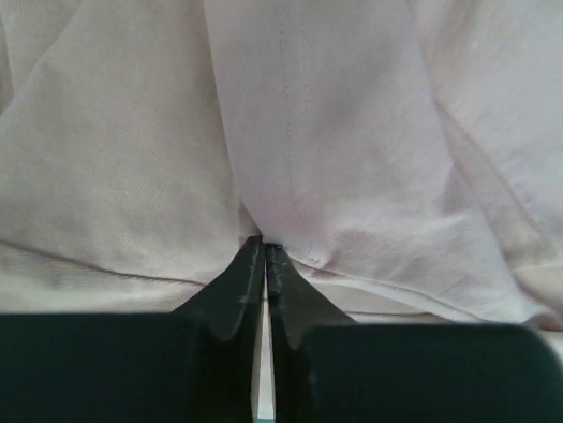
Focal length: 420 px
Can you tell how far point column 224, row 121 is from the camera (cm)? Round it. About 13 cm.
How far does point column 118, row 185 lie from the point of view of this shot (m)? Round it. About 0.14 m.
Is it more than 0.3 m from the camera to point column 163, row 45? No.
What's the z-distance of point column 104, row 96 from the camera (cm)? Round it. About 13 cm.
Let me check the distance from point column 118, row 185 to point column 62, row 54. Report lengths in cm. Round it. About 4 cm.
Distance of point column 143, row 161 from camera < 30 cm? Yes.
